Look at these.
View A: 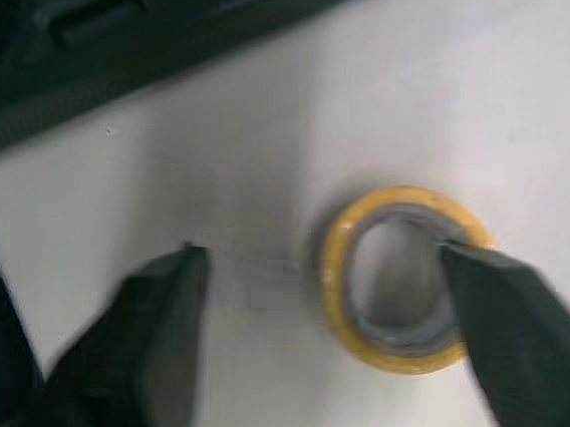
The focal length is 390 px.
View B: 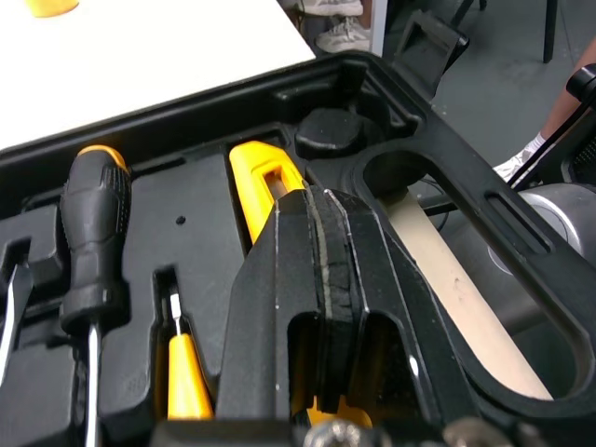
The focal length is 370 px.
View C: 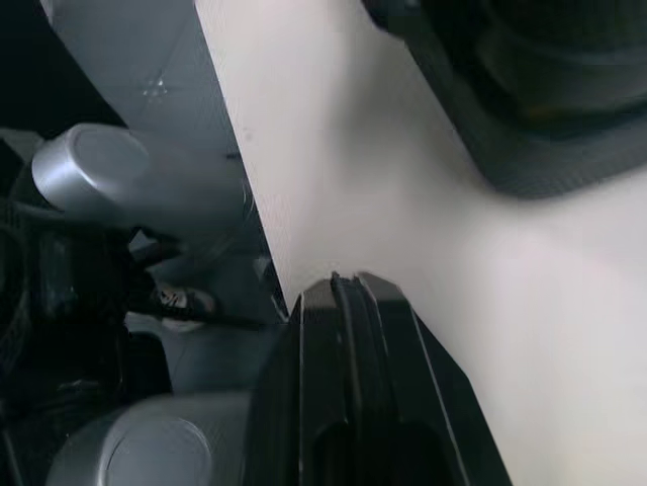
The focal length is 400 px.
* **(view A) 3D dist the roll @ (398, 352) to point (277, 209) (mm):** 51
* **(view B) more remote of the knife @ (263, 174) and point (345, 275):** knife @ (263, 174)
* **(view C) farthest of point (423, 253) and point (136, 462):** point (136, 462)
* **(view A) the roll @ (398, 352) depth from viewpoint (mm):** 102
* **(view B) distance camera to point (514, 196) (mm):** 109
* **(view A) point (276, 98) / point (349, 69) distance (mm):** 23
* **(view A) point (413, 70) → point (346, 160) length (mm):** 33
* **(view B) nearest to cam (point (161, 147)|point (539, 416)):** point (539, 416)
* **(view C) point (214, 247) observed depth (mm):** 391
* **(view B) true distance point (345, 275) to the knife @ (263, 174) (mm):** 79
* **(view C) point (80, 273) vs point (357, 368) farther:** point (80, 273)
